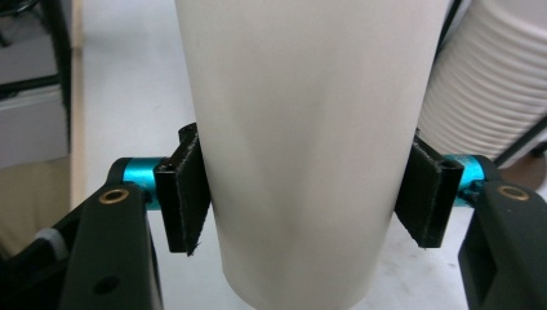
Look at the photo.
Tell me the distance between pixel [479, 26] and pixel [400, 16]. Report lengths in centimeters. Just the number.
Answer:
12.9
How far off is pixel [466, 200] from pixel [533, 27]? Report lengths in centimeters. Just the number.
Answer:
10.2
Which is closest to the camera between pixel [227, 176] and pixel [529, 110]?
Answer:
pixel [227, 176]
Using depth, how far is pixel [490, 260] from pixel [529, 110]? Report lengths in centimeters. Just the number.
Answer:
12.6
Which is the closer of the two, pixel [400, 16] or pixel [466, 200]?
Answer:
pixel [400, 16]
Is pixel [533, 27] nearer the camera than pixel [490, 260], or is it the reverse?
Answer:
pixel [490, 260]
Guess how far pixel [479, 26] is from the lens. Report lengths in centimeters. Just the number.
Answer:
14.2
